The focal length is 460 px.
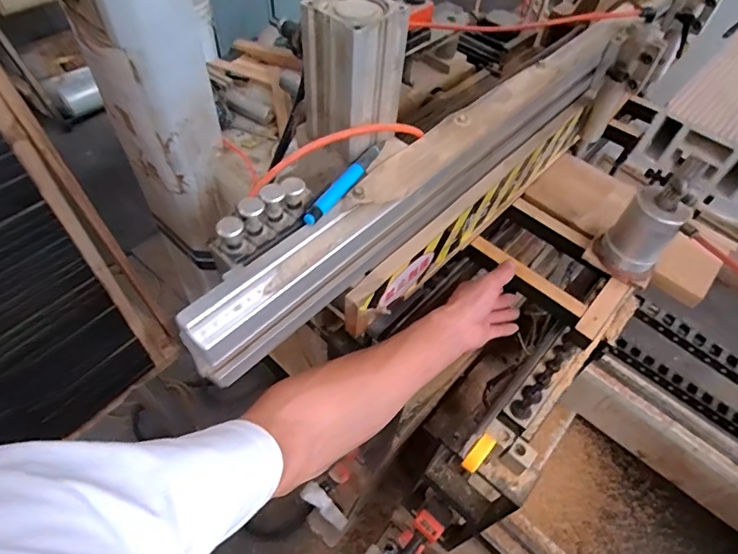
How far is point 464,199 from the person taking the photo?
1.930 ft

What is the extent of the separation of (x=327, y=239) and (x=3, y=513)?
0.26m

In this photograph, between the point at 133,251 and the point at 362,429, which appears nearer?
the point at 362,429

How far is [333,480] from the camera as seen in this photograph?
1.03 metres

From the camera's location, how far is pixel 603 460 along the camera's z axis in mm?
1581

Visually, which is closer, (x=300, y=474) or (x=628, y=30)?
(x=300, y=474)

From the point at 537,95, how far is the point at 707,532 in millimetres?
1620

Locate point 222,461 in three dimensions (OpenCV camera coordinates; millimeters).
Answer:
(-95, 120, 299)

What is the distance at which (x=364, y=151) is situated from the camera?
1.399ft

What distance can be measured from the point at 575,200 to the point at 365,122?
1.775 ft

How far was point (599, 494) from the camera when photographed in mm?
1512

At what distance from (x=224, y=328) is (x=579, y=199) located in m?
0.69

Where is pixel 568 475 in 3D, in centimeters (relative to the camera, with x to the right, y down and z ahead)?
(66.2, 65.6, 152.2)

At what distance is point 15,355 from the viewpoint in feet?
2.07

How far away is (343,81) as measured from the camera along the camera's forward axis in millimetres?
372

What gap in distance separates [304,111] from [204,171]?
639mm

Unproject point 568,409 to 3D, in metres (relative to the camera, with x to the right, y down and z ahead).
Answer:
(0.661, 0.439, 1.521)

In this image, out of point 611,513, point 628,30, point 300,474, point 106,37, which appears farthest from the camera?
point 611,513

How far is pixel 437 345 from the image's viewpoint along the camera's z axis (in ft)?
1.65

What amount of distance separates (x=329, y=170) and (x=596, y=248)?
1.399 ft

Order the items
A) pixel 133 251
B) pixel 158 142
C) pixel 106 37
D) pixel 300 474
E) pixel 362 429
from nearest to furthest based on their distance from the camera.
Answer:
1. pixel 300 474
2. pixel 362 429
3. pixel 106 37
4. pixel 158 142
5. pixel 133 251

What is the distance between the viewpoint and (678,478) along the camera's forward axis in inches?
55.95

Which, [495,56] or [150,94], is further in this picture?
[495,56]
